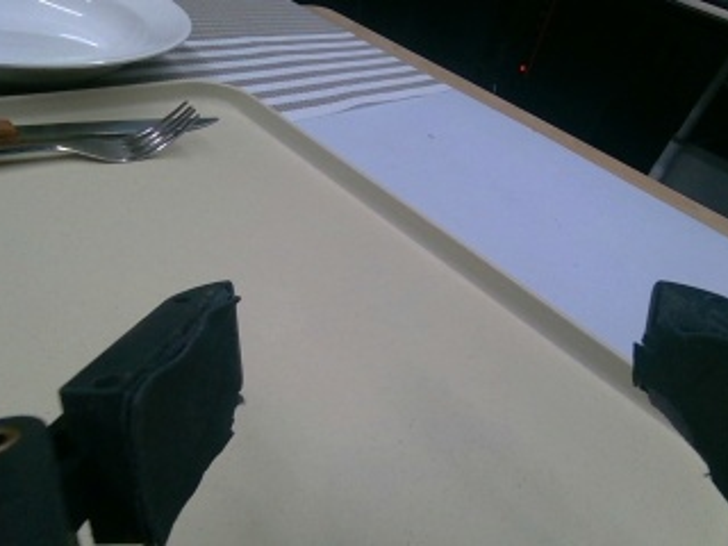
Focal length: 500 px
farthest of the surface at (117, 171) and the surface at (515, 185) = the surface at (515, 185)
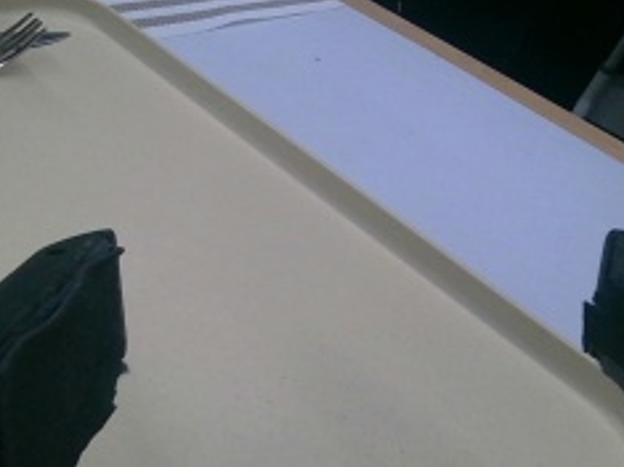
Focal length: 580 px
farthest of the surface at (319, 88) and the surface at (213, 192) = the surface at (319, 88)
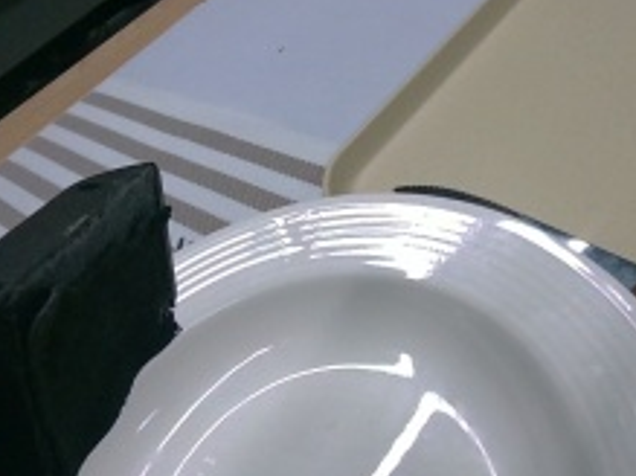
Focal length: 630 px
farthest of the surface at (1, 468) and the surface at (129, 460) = the surface at (129, 460)
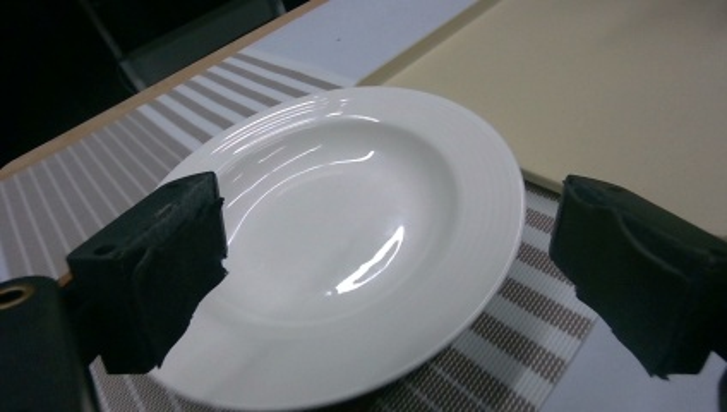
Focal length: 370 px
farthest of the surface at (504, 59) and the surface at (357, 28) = the surface at (357, 28)
